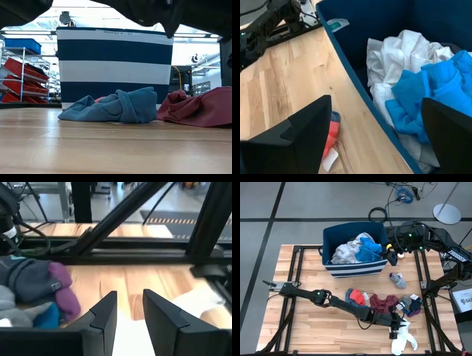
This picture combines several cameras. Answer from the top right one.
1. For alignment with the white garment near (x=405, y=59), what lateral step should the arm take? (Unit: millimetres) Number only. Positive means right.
+88
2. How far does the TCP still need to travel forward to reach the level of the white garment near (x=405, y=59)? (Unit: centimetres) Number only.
29.7
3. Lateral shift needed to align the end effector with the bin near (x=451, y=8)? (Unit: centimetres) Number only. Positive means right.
+18.9
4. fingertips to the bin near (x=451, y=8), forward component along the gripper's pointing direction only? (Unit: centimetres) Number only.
33.4
